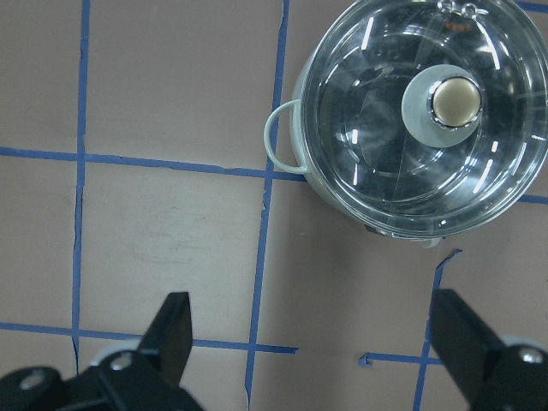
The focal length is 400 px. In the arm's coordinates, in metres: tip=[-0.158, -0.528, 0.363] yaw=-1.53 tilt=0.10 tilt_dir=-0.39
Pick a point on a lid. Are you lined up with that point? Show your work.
Lid: at (425, 115)
Spot straight below the gripper: (285, 202)
Gap right in the image ≈ 0.111 m
Gap up in the image ≈ 0.090 m
Image right, in the arm's axes = (cos(yaw), sin(yaw)) = (cos(-1.53), sin(-1.53)) = (0.041, -0.999)
Image up, in the arm's axes = (-sin(yaw), cos(yaw)) = (0.999, 0.041)
Move = gap right · image right + gap up · image up = 0.111 · (0.041, -0.999) + 0.090 · (0.999, 0.041) = (0.094, -0.107) m
Target = tip + move = (-0.158, -0.528) + (0.094, -0.107) = (-0.064, -0.635) m
Length of the move = √(0.094² + (-0.107)²) = 0.142 m
Lined up (within 0.02 m)? 0.142 ≥ 0.02, so no
